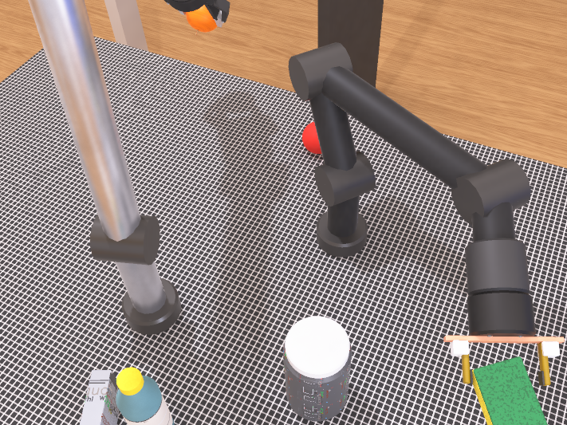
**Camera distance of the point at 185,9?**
97.3 cm

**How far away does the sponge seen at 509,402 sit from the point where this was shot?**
67.9 cm

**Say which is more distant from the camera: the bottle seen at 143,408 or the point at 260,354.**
The point at 260,354

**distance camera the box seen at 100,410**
79.5 cm

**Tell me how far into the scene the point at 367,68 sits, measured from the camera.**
236.2 cm

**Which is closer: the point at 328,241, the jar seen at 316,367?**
The jar seen at 316,367

